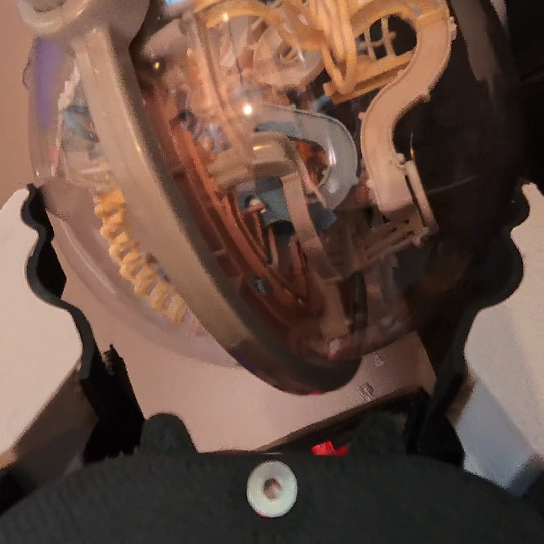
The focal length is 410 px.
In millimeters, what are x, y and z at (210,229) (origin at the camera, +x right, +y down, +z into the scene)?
(-14, -11, 94)

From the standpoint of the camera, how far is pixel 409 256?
0.117m

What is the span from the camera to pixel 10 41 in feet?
0.895

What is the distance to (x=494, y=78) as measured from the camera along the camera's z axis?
0.380ft

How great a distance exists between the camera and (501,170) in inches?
4.84

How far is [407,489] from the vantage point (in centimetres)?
5.4

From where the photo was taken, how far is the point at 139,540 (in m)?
0.051

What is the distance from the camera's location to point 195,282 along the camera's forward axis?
8.9 centimetres

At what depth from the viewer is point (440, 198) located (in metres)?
0.115

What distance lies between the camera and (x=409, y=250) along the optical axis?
116 mm

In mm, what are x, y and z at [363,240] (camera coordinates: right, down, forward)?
(25, -10, 109)

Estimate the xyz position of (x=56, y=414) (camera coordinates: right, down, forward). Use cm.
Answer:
(-3.2, 2.0, 6.7)
